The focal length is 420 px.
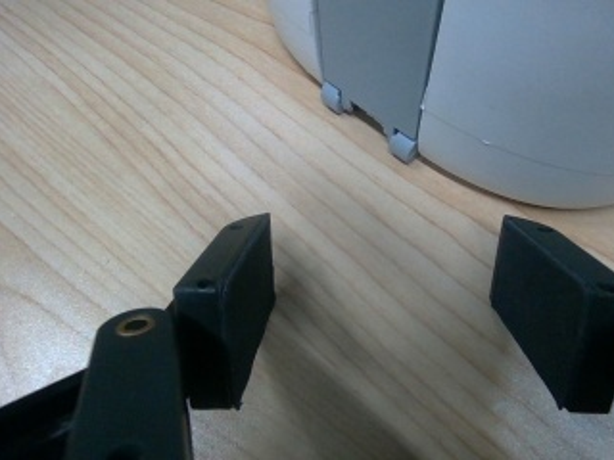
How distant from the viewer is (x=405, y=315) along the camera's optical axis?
0.10 meters

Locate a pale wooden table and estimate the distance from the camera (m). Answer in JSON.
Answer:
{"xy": [81, 163], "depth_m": 0.137}

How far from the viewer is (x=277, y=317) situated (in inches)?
4.22

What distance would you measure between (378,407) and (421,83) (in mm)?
77

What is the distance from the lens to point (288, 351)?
0.337 feet

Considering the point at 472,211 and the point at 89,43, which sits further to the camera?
the point at 89,43

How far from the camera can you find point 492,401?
92 millimetres

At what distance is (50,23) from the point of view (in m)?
0.18

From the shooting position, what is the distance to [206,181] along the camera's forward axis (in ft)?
0.43

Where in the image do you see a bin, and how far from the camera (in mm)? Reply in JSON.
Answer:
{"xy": [590, 106], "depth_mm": 78}

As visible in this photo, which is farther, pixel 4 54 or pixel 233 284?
pixel 4 54

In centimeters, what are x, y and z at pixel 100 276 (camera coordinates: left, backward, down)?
(5.5, -11.7, 1.3)

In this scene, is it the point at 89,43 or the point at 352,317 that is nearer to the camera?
the point at 352,317

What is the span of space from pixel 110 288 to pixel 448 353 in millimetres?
89

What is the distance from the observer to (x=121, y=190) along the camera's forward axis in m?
0.13

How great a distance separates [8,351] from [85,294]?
21mm

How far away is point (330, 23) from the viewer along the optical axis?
0.367 ft

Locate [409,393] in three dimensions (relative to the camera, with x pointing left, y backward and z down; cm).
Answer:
(-2.4, -9.5, 3.8)

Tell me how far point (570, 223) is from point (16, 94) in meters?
0.19
